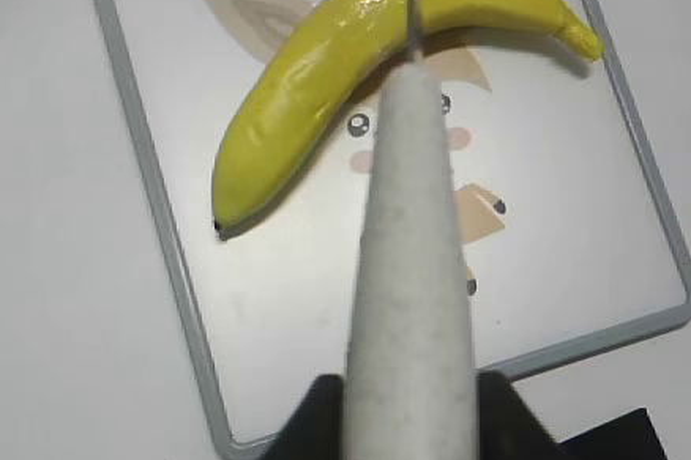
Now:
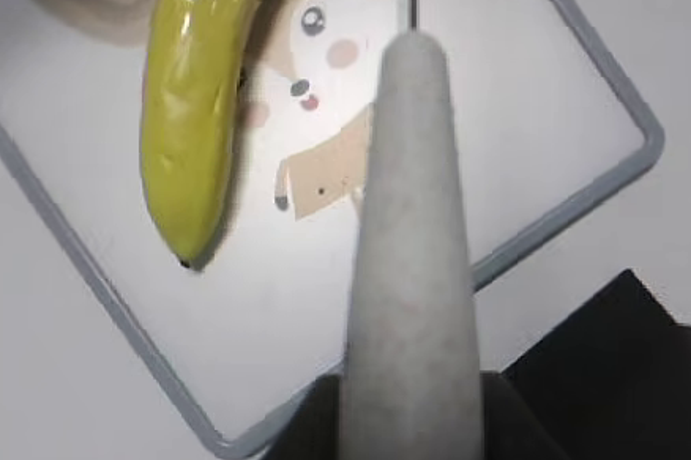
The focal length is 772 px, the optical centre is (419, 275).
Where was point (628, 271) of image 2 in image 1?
[643, 410]
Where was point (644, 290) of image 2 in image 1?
[652, 430]
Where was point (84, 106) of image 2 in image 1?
[217, 104]
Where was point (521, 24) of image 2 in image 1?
[610, 170]
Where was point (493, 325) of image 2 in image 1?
hidden
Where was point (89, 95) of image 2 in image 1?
[225, 97]
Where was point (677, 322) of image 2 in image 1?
out of view
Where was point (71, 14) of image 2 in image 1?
[236, 27]
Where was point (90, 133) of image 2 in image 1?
[214, 128]
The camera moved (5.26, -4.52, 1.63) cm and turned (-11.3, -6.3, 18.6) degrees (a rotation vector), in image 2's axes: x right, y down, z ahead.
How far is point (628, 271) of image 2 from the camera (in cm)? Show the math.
In image 1: (643, 410)
Lens distortion: small
Without the rotation = (643, 410) rotated by (11.3, 6.3, -18.6) degrees = (744, 166)
Shift in x = 744 - 628 = 116 px
Pixels from centre = 744 - 419 = 325 px
Depth = (focal length × move right - pixels from centre × move ahead) / shift = (772 × 5.26 - 325 × 1.63) / 116 = (4060.72 - 529.75) / 116 = 3530.97 / 116 = 30.4 cm
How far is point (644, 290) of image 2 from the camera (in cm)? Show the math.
In image 1: (652, 430)
Lens distortion: small
Without the rotation = (652, 430) rotated by (11.3, 6.3, -18.6) degrees = (758, 183)
Shift in x = 758 - 644 = 114 px
Pixels from centre = 758 - 419 = 339 px
Depth = (focal length × move right - pixels from centre × move ahead) / shift = (772 × 5.26 - 339 × 1.63) / 114 = (4060.72 - 552.57) / 114 = 3508.15 / 114 = 30.8 cm
